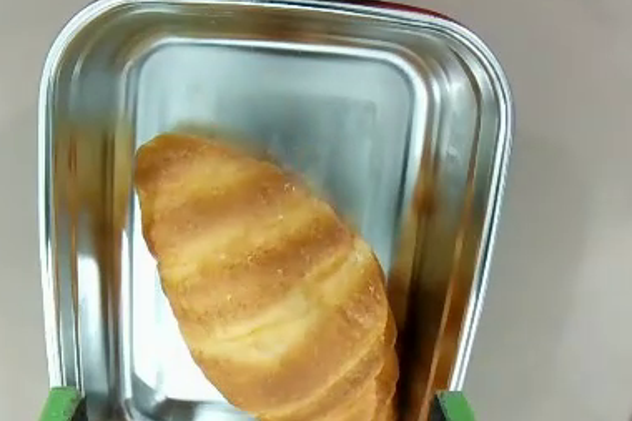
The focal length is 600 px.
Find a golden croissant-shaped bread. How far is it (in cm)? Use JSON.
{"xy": [273, 287], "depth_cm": 17.6}
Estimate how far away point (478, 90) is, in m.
0.156
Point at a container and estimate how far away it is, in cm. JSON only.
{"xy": [378, 99], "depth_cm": 19.9}
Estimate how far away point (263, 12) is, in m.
0.155
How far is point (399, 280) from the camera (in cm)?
21.7
